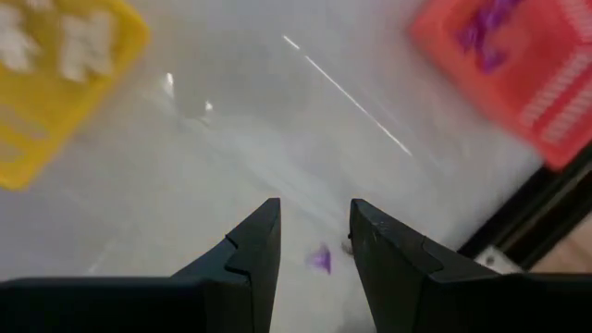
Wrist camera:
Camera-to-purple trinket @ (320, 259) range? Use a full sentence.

From the lens, the purple trinket @ (320, 259) is about 28 centimetres away.

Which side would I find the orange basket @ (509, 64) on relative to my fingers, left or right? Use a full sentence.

To line up with the orange basket @ (509, 64), the gripper must shift right.

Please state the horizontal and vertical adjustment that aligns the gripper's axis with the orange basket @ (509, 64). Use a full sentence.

The in-plane displacement from the gripper axis to the orange basket @ (509, 64) amounts to 16 centimetres right and 5 centimetres up.

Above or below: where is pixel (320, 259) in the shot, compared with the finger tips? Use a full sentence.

Pixel (320, 259) appears below the finger tips in the shot.

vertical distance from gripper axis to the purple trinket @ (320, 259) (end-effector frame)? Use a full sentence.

The gripper's vertical error to the purple trinket @ (320, 259), expressed in its own frame, is 12 centimetres down.

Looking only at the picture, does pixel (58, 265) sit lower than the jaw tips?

Yes.

